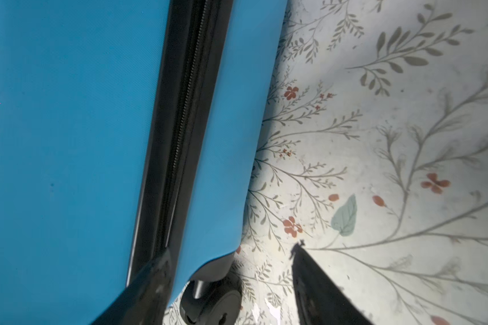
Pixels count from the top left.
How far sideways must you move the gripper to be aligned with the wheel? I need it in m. left by 0.018 metres
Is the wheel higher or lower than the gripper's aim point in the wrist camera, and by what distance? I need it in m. down by 0.130 metres
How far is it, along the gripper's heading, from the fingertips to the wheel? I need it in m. 0.041 metres
